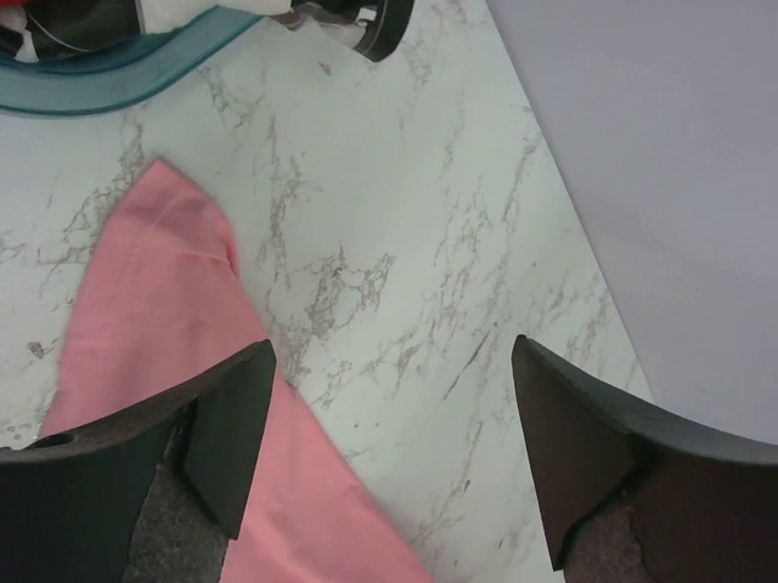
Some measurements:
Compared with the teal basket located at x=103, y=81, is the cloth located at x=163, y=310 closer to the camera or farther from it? farther
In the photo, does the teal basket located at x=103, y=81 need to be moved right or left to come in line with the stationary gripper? right
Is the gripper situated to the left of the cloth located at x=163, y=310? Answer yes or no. no
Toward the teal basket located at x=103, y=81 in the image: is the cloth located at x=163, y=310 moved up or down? up
